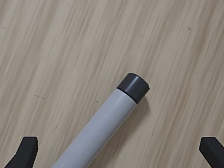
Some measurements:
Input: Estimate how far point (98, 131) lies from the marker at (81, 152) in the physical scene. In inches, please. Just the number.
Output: 0.6
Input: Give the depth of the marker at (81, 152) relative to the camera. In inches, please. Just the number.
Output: 4.8
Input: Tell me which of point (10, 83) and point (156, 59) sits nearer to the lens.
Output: point (10, 83)
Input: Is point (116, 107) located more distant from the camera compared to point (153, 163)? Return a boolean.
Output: false
